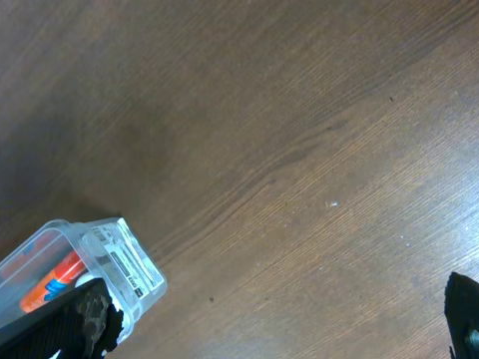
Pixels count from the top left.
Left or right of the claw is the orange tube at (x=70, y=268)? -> Left.
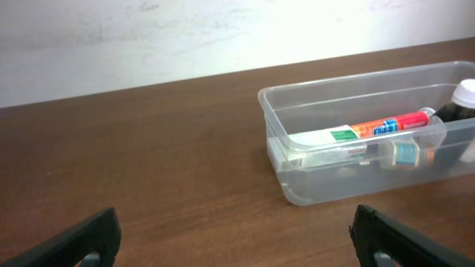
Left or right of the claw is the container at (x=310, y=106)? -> Right.
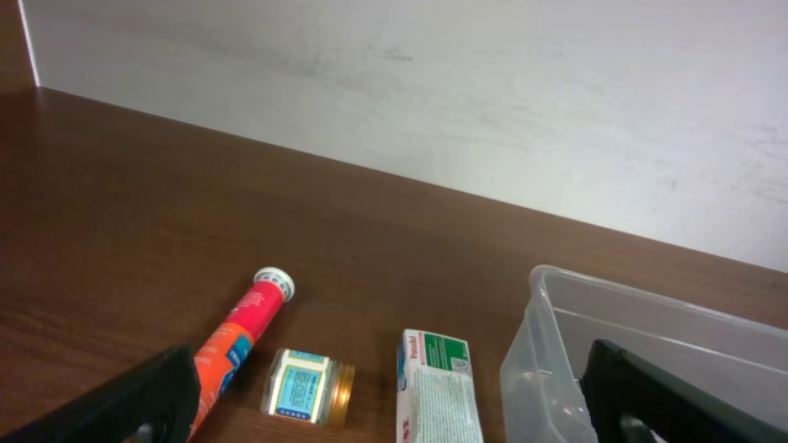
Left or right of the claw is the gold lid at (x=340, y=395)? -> Left.
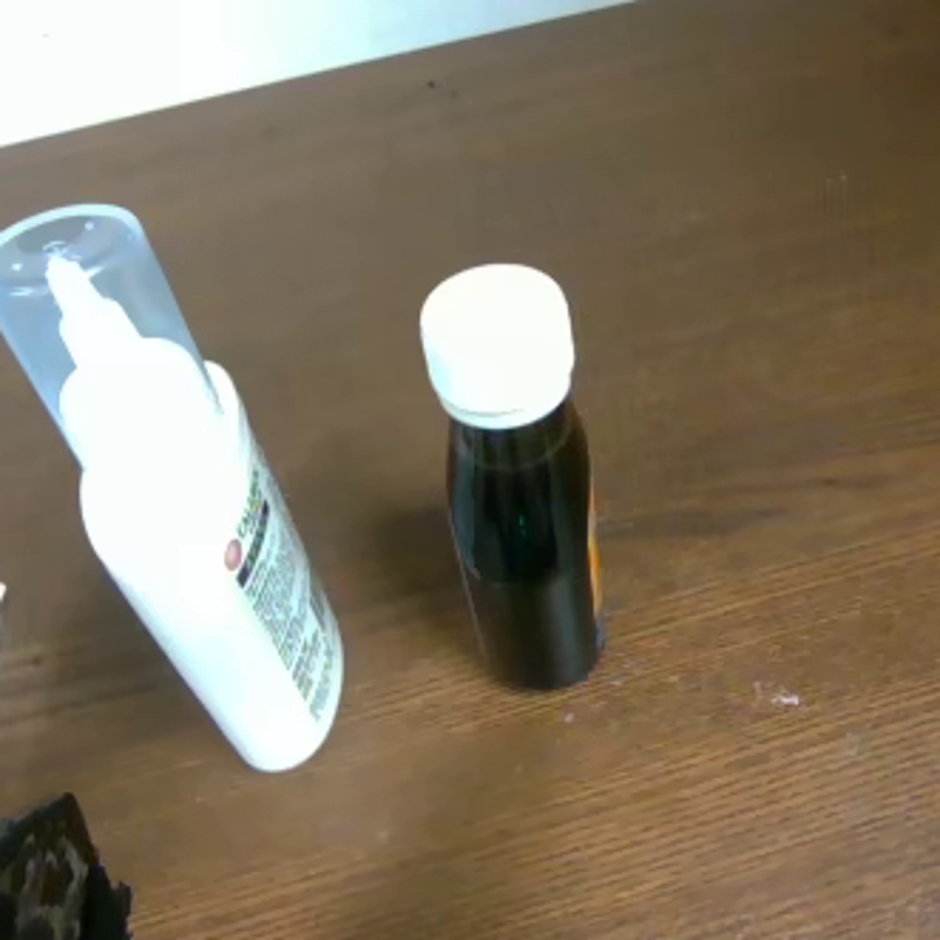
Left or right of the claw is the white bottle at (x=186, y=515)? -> Left.
